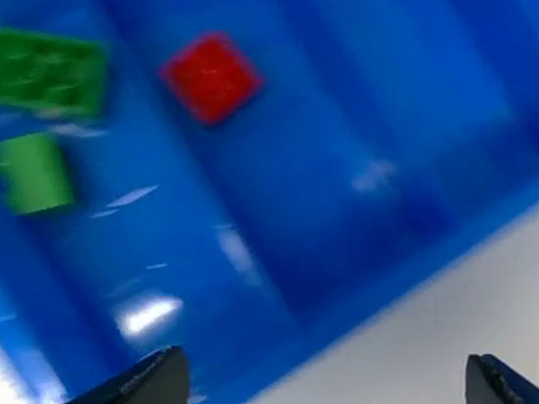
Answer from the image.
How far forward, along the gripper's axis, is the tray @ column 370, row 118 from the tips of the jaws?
0.195 metres
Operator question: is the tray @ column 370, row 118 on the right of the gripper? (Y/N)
Y
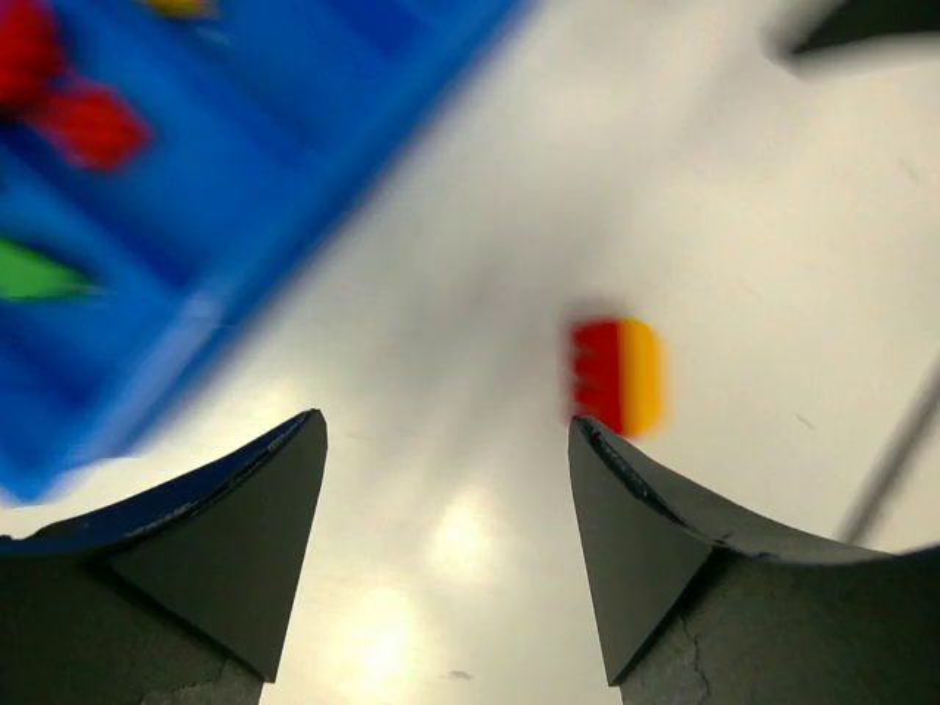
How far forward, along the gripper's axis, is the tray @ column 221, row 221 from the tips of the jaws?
0.159 metres
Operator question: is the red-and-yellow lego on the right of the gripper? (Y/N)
Y
